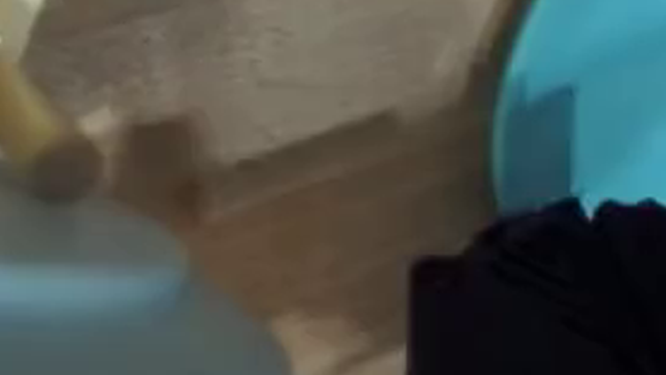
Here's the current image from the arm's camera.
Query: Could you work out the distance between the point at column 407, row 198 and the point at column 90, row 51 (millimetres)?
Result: About 85 millimeters
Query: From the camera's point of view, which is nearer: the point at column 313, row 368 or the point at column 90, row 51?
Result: The point at column 90, row 51
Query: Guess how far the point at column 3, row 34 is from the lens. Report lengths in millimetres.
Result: About 136 millimeters
